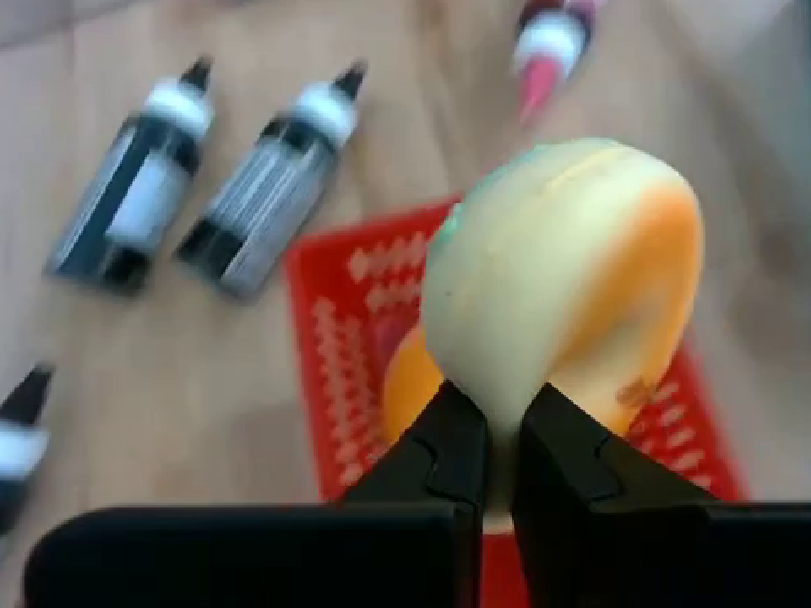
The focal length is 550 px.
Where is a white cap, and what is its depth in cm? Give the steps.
Pixel: (551, 36)
Opposite edges: (519, 38), (583, 48)
Apparent size = √((583 − 519)² + (48 − 38)²) = 65 px
Physical size ≈ 2.9 cm
Distance from the camera = focal length × physical size / apparent size = 550 × 2.9 / 65 = 24.5 cm
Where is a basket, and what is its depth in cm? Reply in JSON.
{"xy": [353, 267], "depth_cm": 19.8}
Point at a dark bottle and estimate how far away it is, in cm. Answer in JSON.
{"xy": [136, 193], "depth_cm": 22.5}
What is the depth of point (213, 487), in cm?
22.4
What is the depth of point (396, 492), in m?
0.06
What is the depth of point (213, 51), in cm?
28.5
